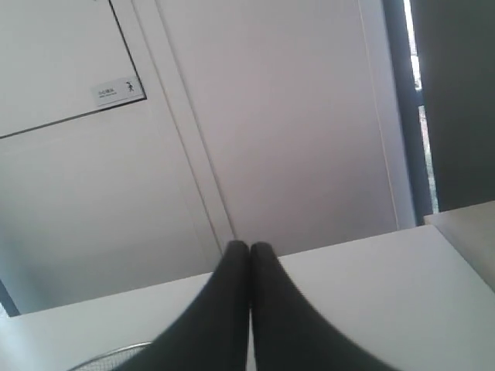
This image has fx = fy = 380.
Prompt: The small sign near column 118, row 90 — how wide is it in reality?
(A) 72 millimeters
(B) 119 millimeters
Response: A

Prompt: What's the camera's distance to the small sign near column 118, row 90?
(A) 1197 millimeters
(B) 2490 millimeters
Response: A

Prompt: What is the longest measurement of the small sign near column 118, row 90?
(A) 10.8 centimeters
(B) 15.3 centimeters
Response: B

